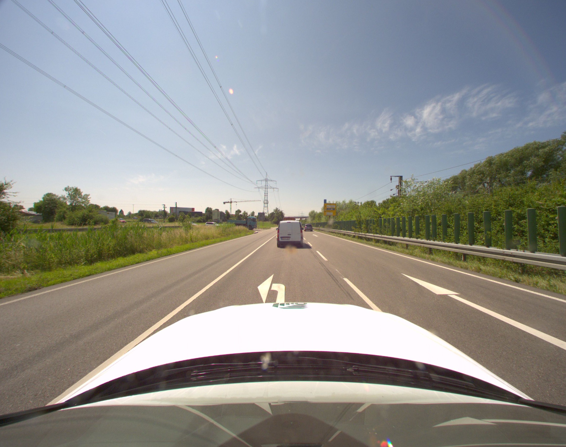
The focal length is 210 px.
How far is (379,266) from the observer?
749 centimetres

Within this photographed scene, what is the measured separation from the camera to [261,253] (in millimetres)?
11162

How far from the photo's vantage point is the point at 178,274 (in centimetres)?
664

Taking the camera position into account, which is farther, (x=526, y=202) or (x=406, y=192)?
(x=406, y=192)

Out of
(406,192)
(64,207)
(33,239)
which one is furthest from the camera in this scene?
(64,207)

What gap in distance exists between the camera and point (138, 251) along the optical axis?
11.7 m

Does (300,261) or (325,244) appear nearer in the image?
(300,261)

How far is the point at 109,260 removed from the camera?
29.7ft

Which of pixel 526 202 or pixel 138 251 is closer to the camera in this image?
pixel 526 202

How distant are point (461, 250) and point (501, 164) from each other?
56353 mm

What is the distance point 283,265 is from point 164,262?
5.31 meters

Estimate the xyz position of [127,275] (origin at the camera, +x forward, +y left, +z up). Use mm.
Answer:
(6786, 5096, -1673)

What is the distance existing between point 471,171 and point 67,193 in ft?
369

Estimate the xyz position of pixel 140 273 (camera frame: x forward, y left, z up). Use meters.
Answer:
(6.84, 4.74, -1.65)

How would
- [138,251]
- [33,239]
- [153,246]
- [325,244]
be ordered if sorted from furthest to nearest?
[325,244]
[153,246]
[138,251]
[33,239]

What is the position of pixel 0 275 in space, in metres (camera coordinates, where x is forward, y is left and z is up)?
(6.11, 8.25, -1.53)

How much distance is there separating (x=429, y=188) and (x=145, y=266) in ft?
58.0

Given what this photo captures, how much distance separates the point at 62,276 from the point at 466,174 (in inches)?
3090

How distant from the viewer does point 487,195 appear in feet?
35.0

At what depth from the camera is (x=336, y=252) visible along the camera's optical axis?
11.5 m

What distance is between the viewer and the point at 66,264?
7909mm

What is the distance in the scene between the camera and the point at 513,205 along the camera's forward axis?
357 inches

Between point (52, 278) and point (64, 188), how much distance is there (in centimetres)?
8218
